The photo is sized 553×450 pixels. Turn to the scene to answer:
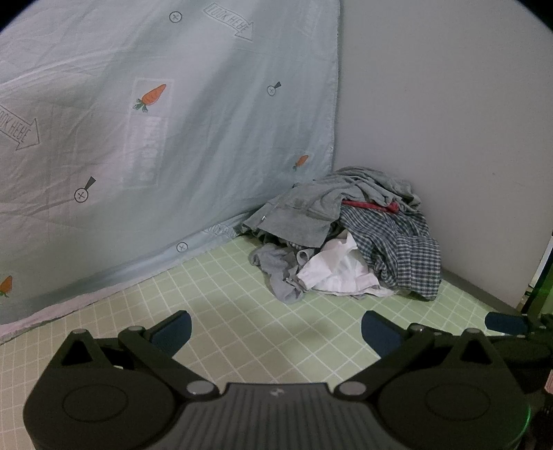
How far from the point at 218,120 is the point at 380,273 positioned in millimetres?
492

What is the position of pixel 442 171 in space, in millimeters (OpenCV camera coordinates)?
(439, -205, 546)

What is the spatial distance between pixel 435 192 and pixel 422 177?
54 millimetres

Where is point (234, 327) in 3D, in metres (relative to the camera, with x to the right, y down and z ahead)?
(-0.072, 0.138, 0.440)

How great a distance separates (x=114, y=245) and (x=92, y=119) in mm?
274

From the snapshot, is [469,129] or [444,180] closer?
[469,129]

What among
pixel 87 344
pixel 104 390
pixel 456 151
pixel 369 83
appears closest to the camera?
pixel 104 390

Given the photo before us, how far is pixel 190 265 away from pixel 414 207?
589mm

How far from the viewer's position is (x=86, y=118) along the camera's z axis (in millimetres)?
338

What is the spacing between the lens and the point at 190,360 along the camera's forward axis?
0.373m

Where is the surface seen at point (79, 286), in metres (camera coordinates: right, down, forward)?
(-0.448, 0.084, 0.460)

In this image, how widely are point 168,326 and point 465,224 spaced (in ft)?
2.296

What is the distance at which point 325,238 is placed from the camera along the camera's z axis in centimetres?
55.5

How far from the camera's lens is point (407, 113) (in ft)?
1.849

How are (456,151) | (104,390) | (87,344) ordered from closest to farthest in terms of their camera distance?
(104,390) < (87,344) < (456,151)

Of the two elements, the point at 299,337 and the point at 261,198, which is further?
the point at 261,198

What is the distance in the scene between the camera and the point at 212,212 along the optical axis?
63.1 centimetres

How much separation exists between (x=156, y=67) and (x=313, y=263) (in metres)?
0.523

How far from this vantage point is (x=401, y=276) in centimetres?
48.9

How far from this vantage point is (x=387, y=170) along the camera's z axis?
685 mm

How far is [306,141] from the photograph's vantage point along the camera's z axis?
2.401ft

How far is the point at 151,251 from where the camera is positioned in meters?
0.568

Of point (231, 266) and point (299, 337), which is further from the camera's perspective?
point (231, 266)
